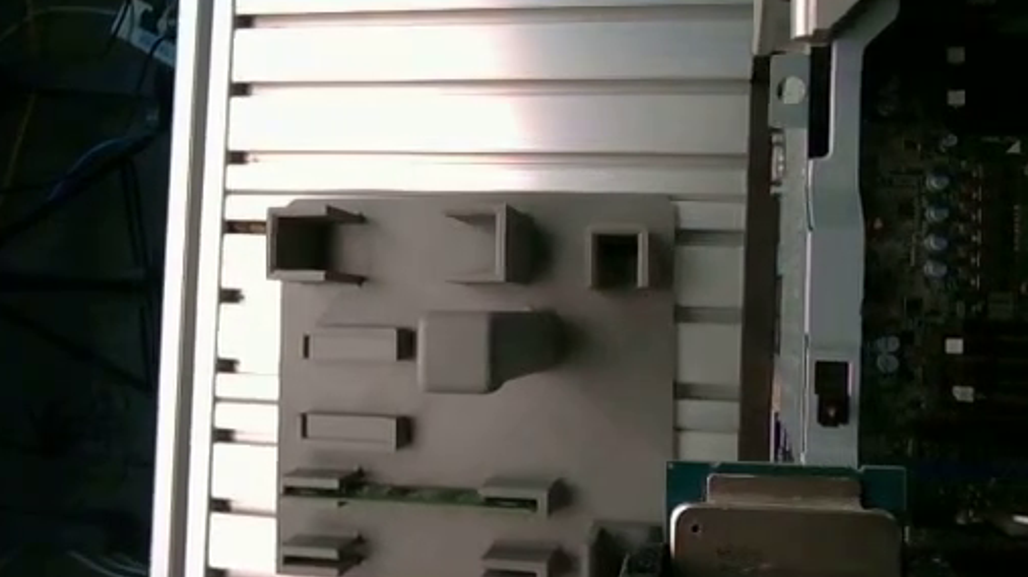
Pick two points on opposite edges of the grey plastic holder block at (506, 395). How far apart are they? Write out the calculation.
Actual size ≈ 21.3 cm
Edges: (281, 395), (673, 395)
Size in the image = 673 − 281 = 392 px
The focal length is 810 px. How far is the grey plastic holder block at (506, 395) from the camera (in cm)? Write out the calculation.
Depth = focal length × actual size ÷ size in the image = 810 × 21.3 ÷ 392 = 44.0 cm
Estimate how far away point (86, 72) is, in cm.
131.5
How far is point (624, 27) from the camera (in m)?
0.42
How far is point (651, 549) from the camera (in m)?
0.15
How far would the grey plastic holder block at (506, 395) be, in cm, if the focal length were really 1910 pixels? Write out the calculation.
Depth = focal length × actual size ÷ size in the image = 1910 × 21.3 ÷ 392 = 103.8 cm
